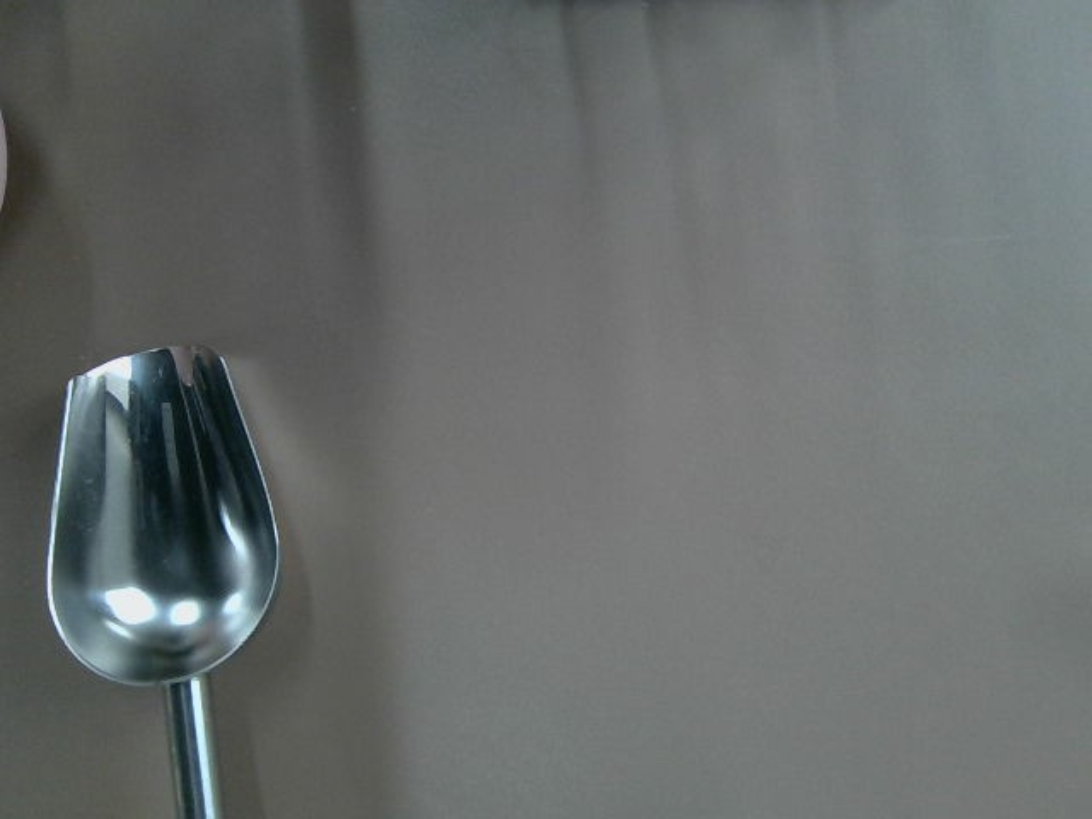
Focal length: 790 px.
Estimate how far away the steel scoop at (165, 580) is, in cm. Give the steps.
Real size ≈ 9.7 cm
Edges: (46, 572), (274, 589)
Size in pixels = √((274 - 46)² + (589 - 572)²) = 229 px
Depth = focal length · real size / size in pixels = 790 · 9.7 / 229 = 33.5 cm
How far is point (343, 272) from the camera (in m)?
0.376
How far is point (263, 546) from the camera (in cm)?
34.6
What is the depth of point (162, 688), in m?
0.335
